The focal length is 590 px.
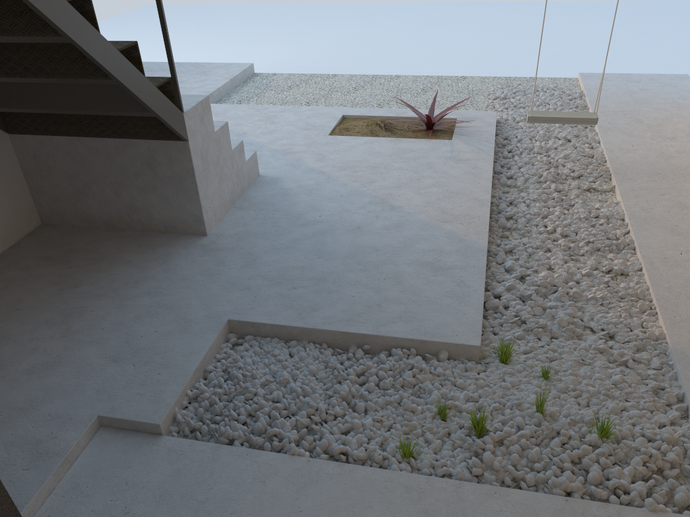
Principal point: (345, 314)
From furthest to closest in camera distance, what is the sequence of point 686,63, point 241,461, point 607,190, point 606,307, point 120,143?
point 686,63, point 607,190, point 120,143, point 606,307, point 241,461

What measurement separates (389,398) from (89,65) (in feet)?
6.28

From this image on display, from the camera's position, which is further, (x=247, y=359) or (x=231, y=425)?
(x=247, y=359)

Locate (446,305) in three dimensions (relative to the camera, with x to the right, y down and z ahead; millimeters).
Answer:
(492, -46, 2886)

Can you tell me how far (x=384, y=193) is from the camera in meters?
3.96

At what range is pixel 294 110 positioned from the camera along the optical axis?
218 inches

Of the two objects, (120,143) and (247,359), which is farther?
(120,143)

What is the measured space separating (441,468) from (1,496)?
1484mm

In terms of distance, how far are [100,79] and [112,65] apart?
0.38 feet

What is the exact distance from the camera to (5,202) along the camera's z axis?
138 inches

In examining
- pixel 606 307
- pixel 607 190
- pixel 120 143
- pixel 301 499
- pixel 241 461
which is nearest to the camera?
pixel 301 499

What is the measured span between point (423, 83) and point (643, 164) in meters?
2.91

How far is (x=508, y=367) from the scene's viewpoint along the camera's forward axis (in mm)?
2603

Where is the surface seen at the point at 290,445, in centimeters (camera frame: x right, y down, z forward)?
(-21, 50, 225)

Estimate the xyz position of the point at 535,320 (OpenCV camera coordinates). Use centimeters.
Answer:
(91, 3, 284)

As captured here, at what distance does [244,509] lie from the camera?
2051mm

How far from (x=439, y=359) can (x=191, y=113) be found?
1893mm

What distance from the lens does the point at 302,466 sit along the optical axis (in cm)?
219

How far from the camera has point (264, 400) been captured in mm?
2495

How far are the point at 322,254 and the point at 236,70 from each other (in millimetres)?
4468

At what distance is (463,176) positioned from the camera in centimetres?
414

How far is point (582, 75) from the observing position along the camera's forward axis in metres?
6.33

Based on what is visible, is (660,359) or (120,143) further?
(120,143)
